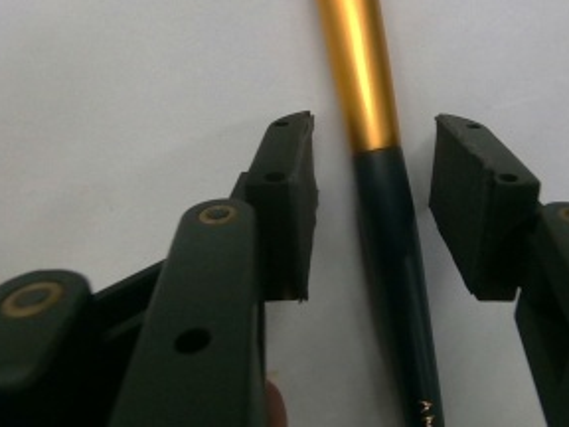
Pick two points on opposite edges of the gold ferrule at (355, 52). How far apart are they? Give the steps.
True size ≈ 1.4 cm
Endpoints: (330, 58), (386, 47)
Apparent size = √((386 - 330)² + (58 - 47)²) = 57 px
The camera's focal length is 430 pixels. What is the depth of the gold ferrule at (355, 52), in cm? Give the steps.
Distance = focal length · true size / apparent size = 430 · 1.4 / 57 = 10.6 cm
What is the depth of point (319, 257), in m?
0.11
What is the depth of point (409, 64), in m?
0.11
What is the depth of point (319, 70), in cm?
11.0
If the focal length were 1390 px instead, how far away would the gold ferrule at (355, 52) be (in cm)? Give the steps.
Distance = focal length · true size / apparent size = 1390 · 1.4 / 57 = 34.1 cm
